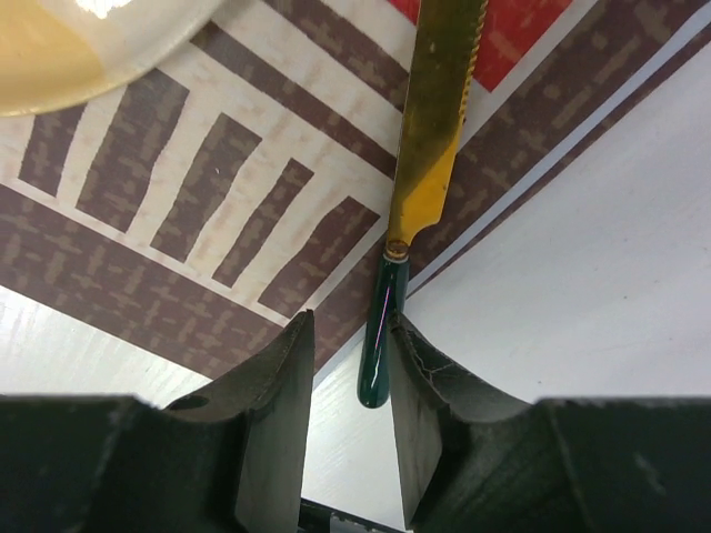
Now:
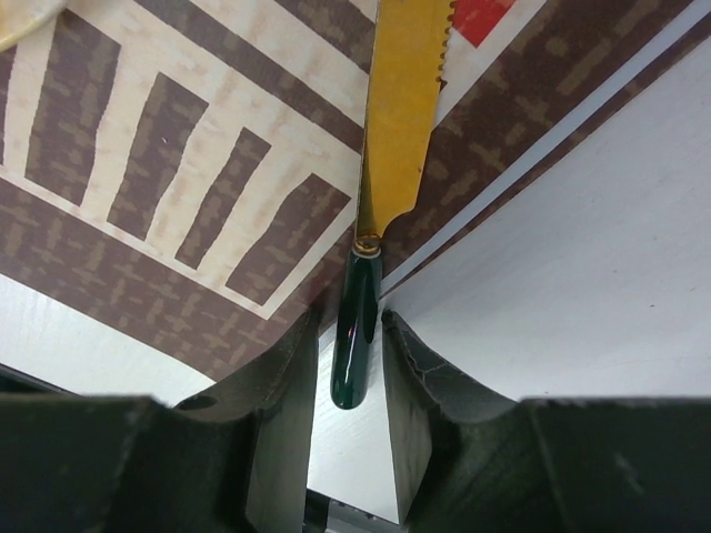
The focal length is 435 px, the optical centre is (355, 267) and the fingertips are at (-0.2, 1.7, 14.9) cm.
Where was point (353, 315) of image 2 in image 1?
[379, 318]
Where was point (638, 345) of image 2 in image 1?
[615, 333]
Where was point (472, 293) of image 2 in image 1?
[479, 294]
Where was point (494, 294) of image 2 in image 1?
[497, 294]
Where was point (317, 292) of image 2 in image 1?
[342, 302]
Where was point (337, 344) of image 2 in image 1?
[365, 345]
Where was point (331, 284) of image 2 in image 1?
[356, 294]
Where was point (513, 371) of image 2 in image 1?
[513, 362]
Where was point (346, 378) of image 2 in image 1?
[374, 377]
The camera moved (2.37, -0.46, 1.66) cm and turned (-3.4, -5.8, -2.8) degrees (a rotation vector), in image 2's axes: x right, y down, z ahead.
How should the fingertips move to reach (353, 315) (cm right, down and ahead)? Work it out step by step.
Same point in image 1: (379, 318)
Lens distortion: small
Corrected for the turn = (379, 318) rotated by (3.4, 5.8, 2.8) degrees = (421, 295)
Disparity in x = 421 - 353 = 68 px
Pixels from centre = 421 - 355 = 66 px
Depth = (focal length * move right - pixels from centre * move ahead) / disparity = (435 * 2.37 - 66 * 1.66) / 68 = (1030.95 - 109.56) / 68 = 921.39 / 68 = 13.5 cm
Right of the camera = (x - centre x) * depth / focal length = (353 - 355) * 13.5 / 435 = -0.1 cm
Down from the camera = (y - centre y) * depth / focal length = (315 - 267) * 13.5 / 435 = 1.5 cm
Offset = (right, down, depth) - fingertips = (-0.1, 1.5, 13.5) - (-0.2, 1.7, 14.9) = (0.1, -0.2, -1.4) cm
Is that point where the fingertips would close? maybe
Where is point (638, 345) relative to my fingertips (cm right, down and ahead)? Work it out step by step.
Same point in image 1: (615, 333)
Lens distortion: small
Corrected for the turn = (615, 333) rotated by (3.4, 5.8, 2.8) degrees = (673, 325)
Disparity in x = 673 - 638 = 35 px
Pixels from centre = 673 - 355 = 318 px
Depth = (focal length * move right - pixels from centre * move ahead) / disparity = (435 * 2.37 - 318 * 1.66) / 35 = (1030.95 - 527.88) / 35 = 503.07 / 35 = 14.4 cm
Right of the camera = (x - centre x) * depth / focal length = (638 - 355) * 14.4 / 435 = 9.4 cm
Down from the camera = (y - centre y) * depth / focal length = (345 - 267) * 14.4 / 435 = 2.6 cm
Offset = (right, down, depth) - fingertips = (9.4, 2.6, 14.4) - (-0.2, 1.7, 14.9) = (9.6, 0.9, -0.5) cm
Is that point where the fingertips would close? no
